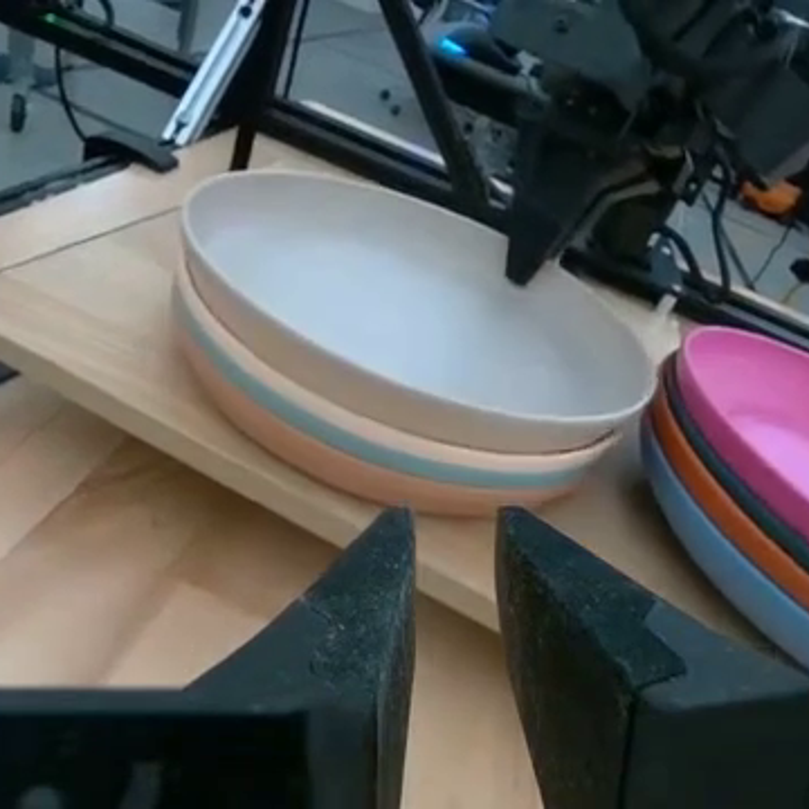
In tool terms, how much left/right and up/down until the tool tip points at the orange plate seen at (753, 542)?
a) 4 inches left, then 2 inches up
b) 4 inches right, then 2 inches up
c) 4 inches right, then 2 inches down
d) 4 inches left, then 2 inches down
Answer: c) 4 inches right, then 2 inches down
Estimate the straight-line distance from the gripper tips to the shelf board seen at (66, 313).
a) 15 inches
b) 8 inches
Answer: b) 8 inches
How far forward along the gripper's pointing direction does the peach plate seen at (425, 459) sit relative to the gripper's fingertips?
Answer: 4 inches.
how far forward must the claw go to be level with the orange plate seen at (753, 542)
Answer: 4 inches.
